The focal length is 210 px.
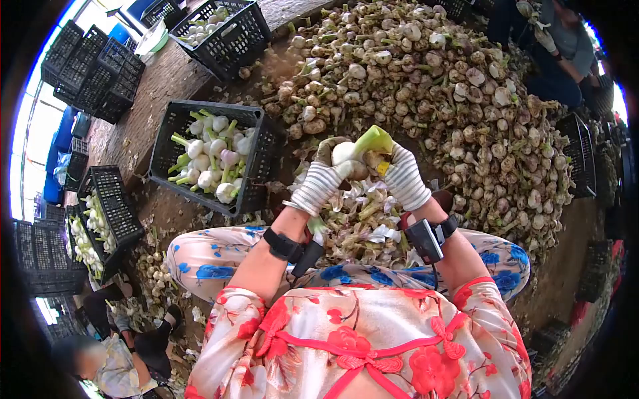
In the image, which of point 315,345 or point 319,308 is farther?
point 319,308

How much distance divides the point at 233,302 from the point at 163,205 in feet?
2.59

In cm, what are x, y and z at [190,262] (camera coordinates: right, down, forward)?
(-24.1, 12.9, 30.1)

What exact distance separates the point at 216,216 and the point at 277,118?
0.44 meters

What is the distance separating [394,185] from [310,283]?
23.4cm

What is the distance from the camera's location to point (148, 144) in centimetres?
69.5

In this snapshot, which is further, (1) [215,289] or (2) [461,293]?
(1) [215,289]

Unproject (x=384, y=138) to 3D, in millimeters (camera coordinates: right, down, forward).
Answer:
(90, -78, 283)

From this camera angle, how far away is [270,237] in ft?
1.02

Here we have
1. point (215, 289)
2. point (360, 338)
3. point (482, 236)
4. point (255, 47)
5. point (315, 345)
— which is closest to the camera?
point (315, 345)

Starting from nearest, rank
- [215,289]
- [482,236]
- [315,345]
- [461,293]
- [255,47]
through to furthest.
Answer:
1. [315,345]
2. [461,293]
3. [215,289]
4. [482,236]
5. [255,47]

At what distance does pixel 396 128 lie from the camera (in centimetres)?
66.1

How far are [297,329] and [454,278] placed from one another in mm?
261

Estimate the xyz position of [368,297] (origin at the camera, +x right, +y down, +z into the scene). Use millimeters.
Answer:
(57, 132, 228)

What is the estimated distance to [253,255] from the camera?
29.8 cm

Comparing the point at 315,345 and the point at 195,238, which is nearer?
the point at 315,345

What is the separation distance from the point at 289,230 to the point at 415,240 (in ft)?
0.63

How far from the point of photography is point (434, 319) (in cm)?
17.6

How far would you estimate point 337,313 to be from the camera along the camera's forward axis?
0.668 ft

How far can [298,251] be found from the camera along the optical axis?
0.33 m

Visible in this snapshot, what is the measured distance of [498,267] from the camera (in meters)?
0.28

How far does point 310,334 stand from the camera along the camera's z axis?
17.1 centimetres

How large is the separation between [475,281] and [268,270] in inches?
13.12
